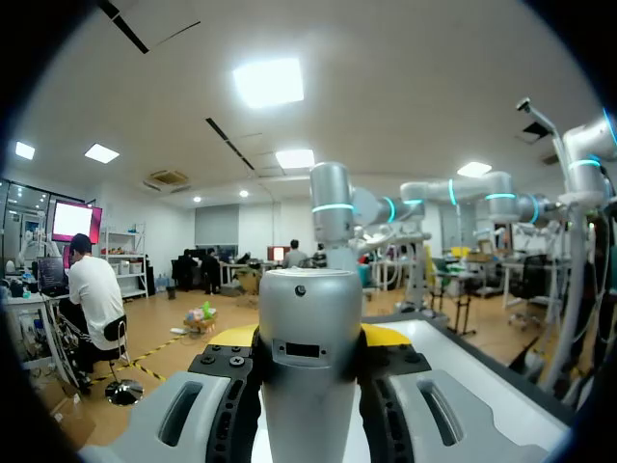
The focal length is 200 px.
For this image, determine the depth of the probe located at (310, 356).
Answer:
approx. 0.07 m
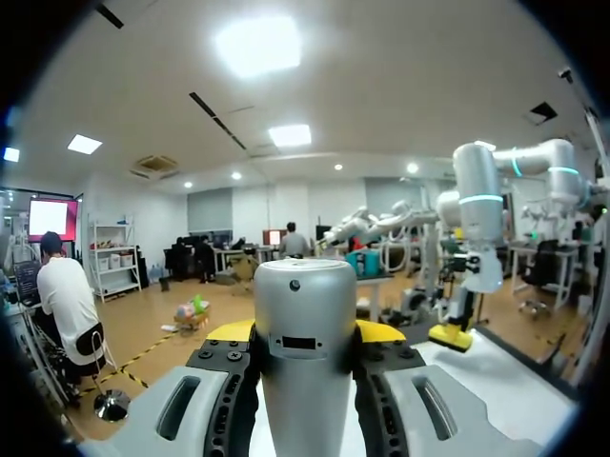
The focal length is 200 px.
For this image, determine the depth of the silver probe located at (305, 314).
Answer:
approx. 0.07 m
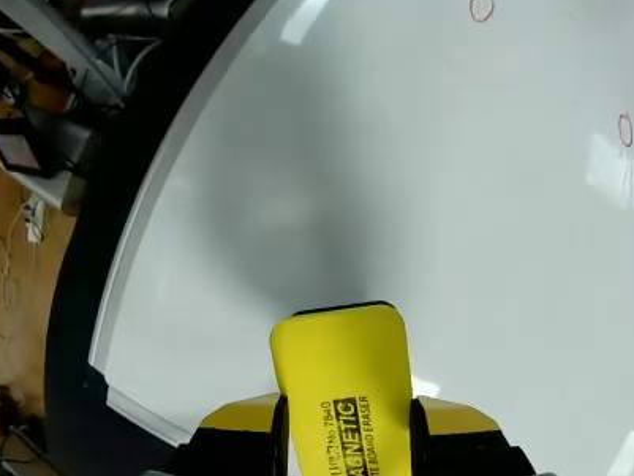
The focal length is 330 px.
For this image, determine the depth of the point at (339, 84).
Answer:
approx. 0.19 m
